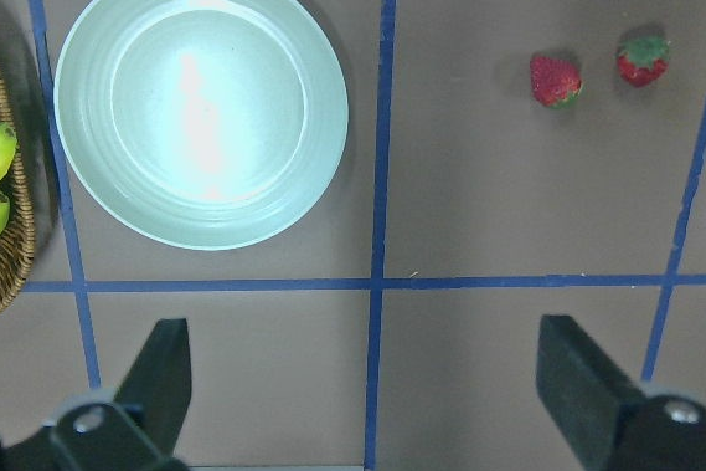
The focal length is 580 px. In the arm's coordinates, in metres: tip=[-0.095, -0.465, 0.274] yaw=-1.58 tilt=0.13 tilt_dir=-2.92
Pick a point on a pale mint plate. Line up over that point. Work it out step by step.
Pale mint plate: pixel (202, 96)
Going straight down, the gripper lands at: (334, 120)
Error right in the picture ≈ -0.091 m
Error up in the picture ≈ 0.017 m
Picture right, in the arm's axes = (cos(yaw), sin(yaw)) = (cos(-1.58), sin(-1.58)) = (-0.009, -1.000)
Picture up, in the arm's axes = (-sin(yaw), cos(yaw)) = (1.000, -0.009)
Move = error right · picture right + error up · picture up = -0.091 · (-0.009, -1.000) + 0.017 · (1.000, -0.009) = (0.018, 0.091) m
New position = tip + move = (-0.095, -0.465) + (0.018, 0.091) = (-0.077, -0.374) m
Distance to move = √(0.018² + 0.091²) = 0.093 m
Lined up before moving (within 0.02 m)? 0.093 ≥ 0.02, so no
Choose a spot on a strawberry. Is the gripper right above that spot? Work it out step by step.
Strawberry: pixel (555, 77)
Going straight down, the gripper lands at: (334, 120)
Error right in the picture ≈ 0.148 m
Error up in the picture ≈ 0.028 m
Picture right, in the arm's axes = (cos(yaw), sin(yaw)) = (cos(-1.58), sin(-1.58)) = (-0.009, -1.000)
Picture up, in the arm's axes = (-sin(yaw), cos(yaw)) = (1.000, -0.009)
Move = error right · picture right + error up · picture up = 0.148 · (-0.009, -1.000) + 0.028 · (1.000, -0.009) = (0.027, -0.148) m
New position = tip + move = (-0.095, -0.465) + (0.027, -0.148) = (-0.068, -0.613) m
Distance to move = √(0.027² + (-0.148)²) = 0.150 m
Lined up (within 0.02 m)? 0.150 ≥ 0.02, so no
